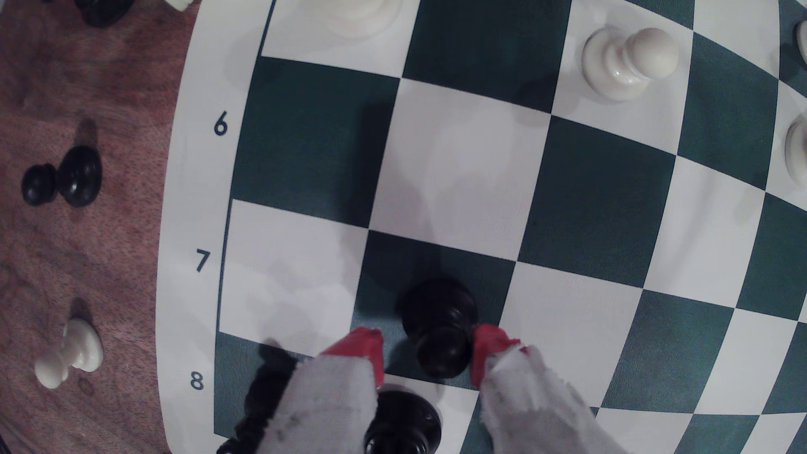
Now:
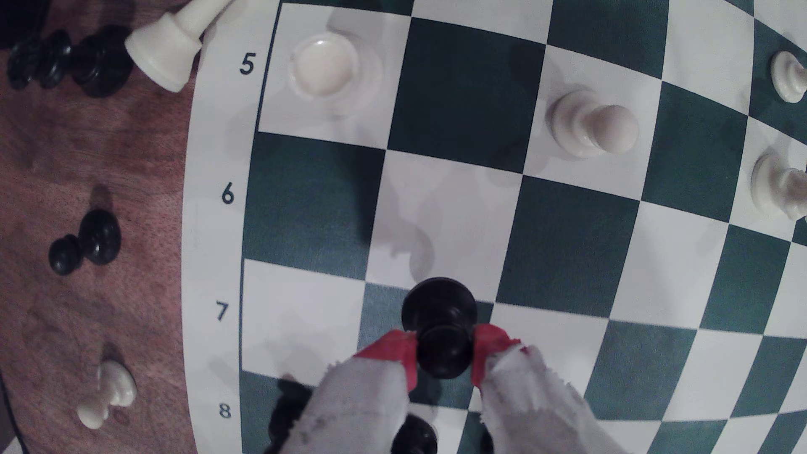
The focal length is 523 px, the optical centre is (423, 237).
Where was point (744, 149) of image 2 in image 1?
[777, 113]
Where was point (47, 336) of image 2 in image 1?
[18, 291]
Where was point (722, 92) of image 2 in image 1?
[753, 52]
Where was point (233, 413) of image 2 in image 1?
[205, 384]
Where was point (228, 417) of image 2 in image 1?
[199, 388]
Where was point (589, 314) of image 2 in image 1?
[621, 282]
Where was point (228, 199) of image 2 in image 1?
[221, 131]
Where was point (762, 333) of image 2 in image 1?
[796, 319]
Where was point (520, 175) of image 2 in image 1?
[548, 115]
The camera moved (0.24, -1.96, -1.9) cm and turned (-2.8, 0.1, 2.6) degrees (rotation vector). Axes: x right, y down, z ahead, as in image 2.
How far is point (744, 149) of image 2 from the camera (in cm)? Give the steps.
Same point in image 1: (777, 113)
Lens distortion: too large to triangulate
Estimated depth ≈ 13.2 cm
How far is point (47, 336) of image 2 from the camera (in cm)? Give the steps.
Same point in image 1: (18, 291)
Lens distortion: too large to triangulate
Estimated depth ≈ 15.0 cm
